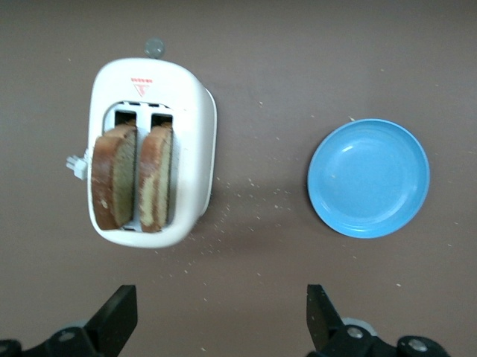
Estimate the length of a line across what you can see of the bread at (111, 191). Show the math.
Physical size ≈ 10.4 cm
Edge pixels: (110, 229), (115, 127)
Apparent size = √((115 - 110)² + (229 - 127)²) = 102 px
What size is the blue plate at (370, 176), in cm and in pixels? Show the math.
Physical size ≈ 19.9 cm
Edge pixels: (308, 178), (429, 178)
Apparent size = 429 - 308 = 121 px
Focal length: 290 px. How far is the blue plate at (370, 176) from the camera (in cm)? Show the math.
Distance from the camera = focal length × physical size / apparent size = 290 × 19.9 / 121 = 47.7 cm
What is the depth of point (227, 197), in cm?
50.0
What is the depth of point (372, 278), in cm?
52.1
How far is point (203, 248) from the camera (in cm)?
51.3
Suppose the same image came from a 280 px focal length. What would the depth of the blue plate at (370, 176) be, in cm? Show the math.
Distance from the camera = focal length × physical size / apparent size = 280 × 19.9 / 121 = 46.0 cm
